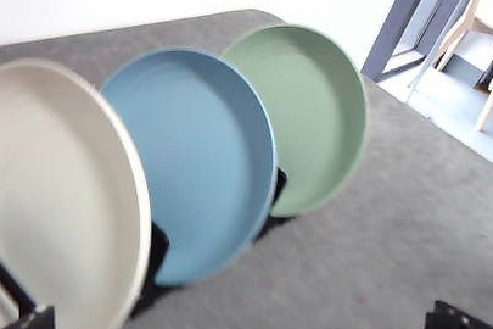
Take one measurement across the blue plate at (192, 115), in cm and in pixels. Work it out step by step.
Actual size ~ 19.6 cm
Edge pixels: (169, 50), (230, 261)
Apparent size = sqrt((230 - 169)**2 + (261 - 50)**2) = 220 px
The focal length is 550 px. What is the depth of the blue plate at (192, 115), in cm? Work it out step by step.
Distance from the camera = focal length * actual size / apparent size = 550 * 19.6 / 220 = 49.0 cm
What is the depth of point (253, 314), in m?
0.514
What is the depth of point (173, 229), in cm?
47.6
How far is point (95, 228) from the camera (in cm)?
38.9
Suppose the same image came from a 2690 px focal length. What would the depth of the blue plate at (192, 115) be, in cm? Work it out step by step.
Distance from the camera = focal length * actual size / apparent size = 2690 * 19.6 / 220 = 239.7 cm
